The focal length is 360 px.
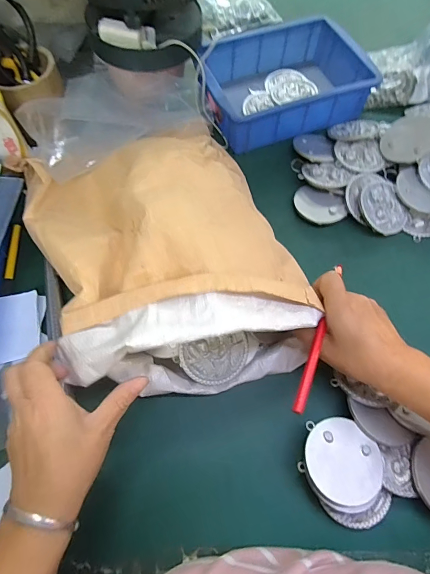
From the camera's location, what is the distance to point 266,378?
39.3cm

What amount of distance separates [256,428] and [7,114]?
1.568 ft

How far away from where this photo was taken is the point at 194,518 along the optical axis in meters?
0.341

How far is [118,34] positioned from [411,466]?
0.596 m

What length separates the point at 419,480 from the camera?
0.332 m

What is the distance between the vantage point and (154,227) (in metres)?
0.337

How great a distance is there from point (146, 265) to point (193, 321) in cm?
7.6

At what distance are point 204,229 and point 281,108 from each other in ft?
0.916

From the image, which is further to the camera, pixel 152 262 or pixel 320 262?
pixel 320 262

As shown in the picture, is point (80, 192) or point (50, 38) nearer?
point (80, 192)

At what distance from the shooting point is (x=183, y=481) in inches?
13.95

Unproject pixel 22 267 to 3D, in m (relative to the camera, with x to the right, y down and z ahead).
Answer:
(-0.246, -0.024, 0.454)

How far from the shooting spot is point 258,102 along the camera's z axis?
570 millimetres

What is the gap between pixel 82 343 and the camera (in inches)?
11.84

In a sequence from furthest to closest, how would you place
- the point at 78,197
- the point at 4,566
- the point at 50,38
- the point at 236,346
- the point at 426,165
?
the point at 50,38 → the point at 426,165 → the point at 78,197 → the point at 236,346 → the point at 4,566

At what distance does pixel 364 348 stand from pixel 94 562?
1.029 feet

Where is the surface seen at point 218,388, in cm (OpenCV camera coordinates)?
(0.4, 10.8, 37.8)

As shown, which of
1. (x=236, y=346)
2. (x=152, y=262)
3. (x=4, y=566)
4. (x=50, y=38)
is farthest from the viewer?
(x=50, y=38)

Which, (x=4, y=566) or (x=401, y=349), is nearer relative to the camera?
(x=4, y=566)

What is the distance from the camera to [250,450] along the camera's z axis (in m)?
0.364

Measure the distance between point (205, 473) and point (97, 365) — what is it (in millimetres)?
163

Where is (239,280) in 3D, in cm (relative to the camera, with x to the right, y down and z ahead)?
(2.1, -0.6, 31.3)

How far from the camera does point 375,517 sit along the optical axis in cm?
33.6
